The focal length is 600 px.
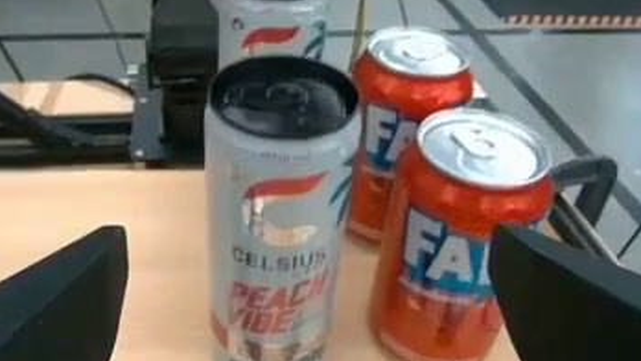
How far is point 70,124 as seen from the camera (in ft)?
2.161

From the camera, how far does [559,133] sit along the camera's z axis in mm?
2351

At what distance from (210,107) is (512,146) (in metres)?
0.134

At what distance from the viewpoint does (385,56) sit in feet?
1.046

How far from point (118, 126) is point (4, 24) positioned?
247.5 centimetres

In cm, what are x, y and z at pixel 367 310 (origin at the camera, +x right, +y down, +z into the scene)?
(2.5, 7.3, 34.5)

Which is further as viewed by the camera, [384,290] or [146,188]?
[146,188]

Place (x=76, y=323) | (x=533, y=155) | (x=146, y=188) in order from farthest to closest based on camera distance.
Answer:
(x=146, y=188) > (x=533, y=155) > (x=76, y=323)

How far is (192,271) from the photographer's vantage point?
351 mm

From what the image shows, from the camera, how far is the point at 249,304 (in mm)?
252

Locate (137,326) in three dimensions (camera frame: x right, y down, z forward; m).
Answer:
(-0.099, 0.079, 0.317)

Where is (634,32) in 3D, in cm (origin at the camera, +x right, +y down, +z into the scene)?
(161.3, -77.2, 320.3)

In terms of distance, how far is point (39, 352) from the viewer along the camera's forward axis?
7.2cm

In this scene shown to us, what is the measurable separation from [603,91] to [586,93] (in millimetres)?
88

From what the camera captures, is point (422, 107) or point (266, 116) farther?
point (422, 107)

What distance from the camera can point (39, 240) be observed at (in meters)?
0.355

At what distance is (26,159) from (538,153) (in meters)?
0.542

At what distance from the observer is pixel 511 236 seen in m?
0.105

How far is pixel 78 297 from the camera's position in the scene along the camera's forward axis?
0.082 meters

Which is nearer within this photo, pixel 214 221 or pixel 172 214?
pixel 214 221

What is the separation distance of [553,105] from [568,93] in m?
0.156

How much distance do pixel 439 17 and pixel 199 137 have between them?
2.712 m

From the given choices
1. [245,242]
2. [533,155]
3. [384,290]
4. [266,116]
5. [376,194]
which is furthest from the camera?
[376,194]
